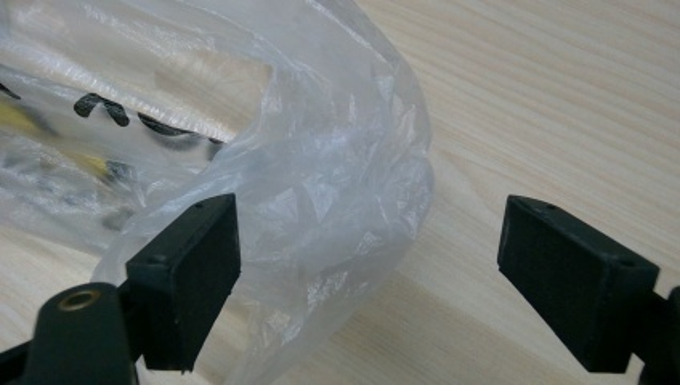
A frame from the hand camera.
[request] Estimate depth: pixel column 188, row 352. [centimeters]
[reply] approximately 6.9 cm
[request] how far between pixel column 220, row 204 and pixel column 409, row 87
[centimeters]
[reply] approximately 15.4 cm
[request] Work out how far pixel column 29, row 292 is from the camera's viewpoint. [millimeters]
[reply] approximately 167 mm
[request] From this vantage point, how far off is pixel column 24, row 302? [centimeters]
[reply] approximately 16.6 cm
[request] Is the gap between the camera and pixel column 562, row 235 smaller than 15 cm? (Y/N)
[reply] Y
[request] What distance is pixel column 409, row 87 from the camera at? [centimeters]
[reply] approximately 20.7 cm
